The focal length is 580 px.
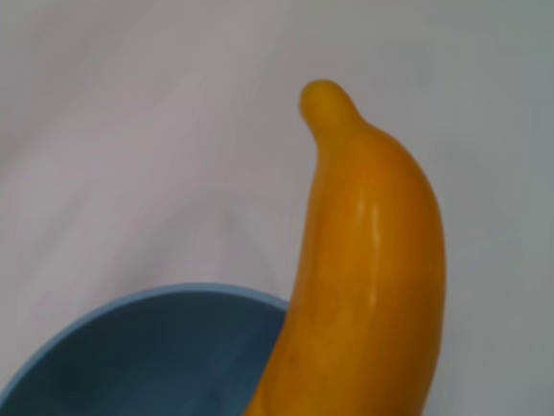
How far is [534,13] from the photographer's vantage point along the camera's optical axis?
369 millimetres

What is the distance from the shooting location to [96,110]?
0.387 metres

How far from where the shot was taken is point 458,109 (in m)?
0.348

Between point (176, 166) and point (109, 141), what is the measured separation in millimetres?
50

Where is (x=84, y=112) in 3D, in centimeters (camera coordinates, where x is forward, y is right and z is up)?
(38.8, -12.7, 6.3)

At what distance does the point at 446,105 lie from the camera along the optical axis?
0.350 metres

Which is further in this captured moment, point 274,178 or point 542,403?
point 274,178

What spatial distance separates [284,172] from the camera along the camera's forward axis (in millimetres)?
348

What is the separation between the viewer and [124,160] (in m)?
0.368

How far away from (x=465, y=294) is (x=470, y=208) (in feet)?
0.164

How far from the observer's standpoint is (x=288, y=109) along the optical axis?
1.208 ft

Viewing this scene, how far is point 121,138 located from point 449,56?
0.214 metres

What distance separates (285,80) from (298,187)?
8.0cm

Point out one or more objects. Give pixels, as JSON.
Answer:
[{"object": "bowl", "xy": [133, 368]}, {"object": "banana", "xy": [372, 262]}]

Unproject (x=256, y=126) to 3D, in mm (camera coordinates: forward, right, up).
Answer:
(366, -13, 52)

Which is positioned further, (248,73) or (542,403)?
(248,73)

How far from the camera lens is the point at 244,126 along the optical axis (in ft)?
1.207
